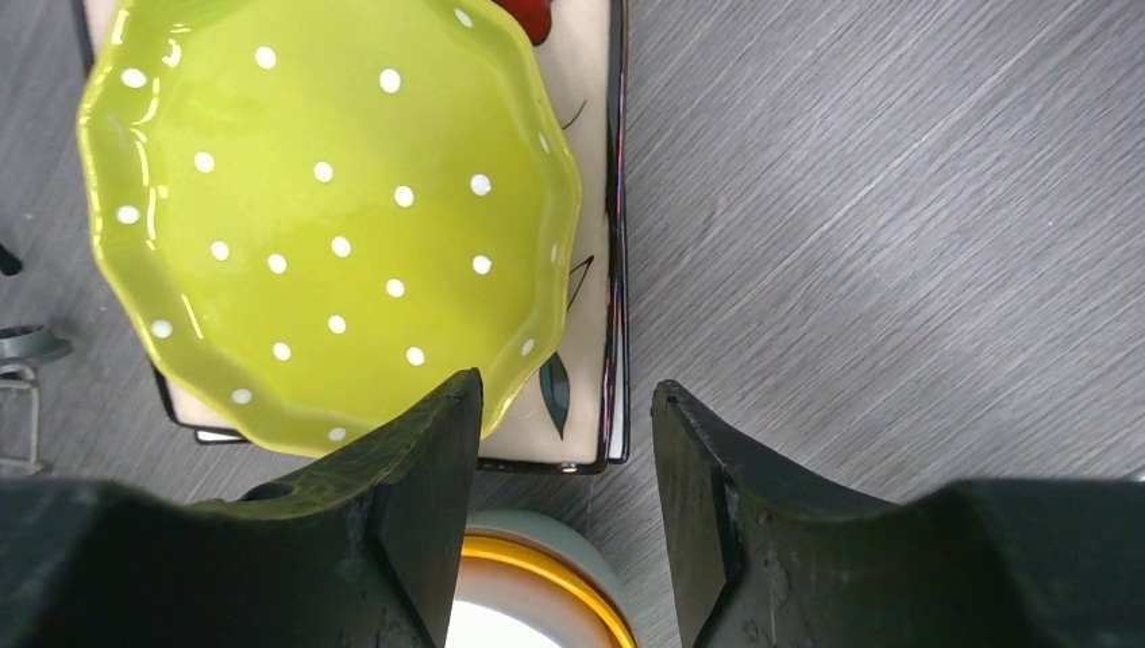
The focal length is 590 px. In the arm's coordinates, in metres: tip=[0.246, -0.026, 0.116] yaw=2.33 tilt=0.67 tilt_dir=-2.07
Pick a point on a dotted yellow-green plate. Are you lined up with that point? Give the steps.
Dotted yellow-green plate: at (331, 165)
Where the gripper would land if lowered vertically: (614, 325)
Error right in the picture ≈ -0.106 m
Error up in the picture ≈ 0.057 m
Picture right, in the arm's axes = (cos(yaw), sin(yaw)) = (cos(2.33), sin(2.33)) = (-0.688, 0.725)
Picture up, in the arm's axes = (-sin(yaw), cos(yaw)) = (-0.725, -0.688)
Move = error right * picture right + error up * picture up = -0.106 * (-0.688, 0.725) + 0.057 * (-0.725, -0.688) = (0.032, -0.116) m
New position = tip + move = (0.246, -0.026) + (0.032, -0.116) = (0.278, -0.142) m
Distance to move = sqrt(0.032^2 + (-0.116)^2) = 0.120 m
Lined up (within 0.02 m)? 0.120 >= 0.02, so no
